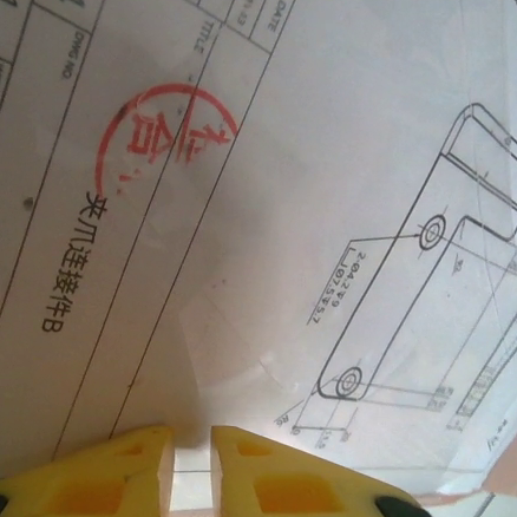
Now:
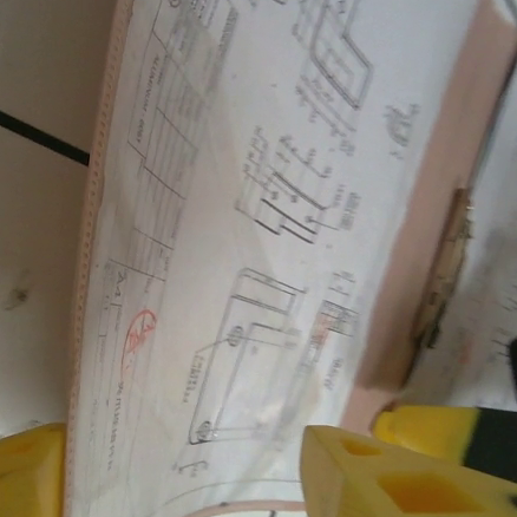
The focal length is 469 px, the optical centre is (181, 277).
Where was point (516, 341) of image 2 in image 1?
out of view
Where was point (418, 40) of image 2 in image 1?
out of view
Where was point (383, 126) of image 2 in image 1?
out of view
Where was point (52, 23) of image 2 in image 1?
out of view
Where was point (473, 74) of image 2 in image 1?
out of view
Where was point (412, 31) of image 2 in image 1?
out of view
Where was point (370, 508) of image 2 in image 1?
on the gripper
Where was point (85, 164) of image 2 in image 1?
out of view
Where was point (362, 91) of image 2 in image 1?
out of view
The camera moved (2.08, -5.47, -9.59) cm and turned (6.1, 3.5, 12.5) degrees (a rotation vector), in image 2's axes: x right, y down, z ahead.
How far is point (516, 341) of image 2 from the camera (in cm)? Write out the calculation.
In image 1: out of view, so can't triangulate
Estimated depth ≈ 28.6 cm
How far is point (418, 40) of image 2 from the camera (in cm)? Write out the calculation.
In image 1: out of view, so can't triangulate
Estimated depth ≈ 23.5 cm
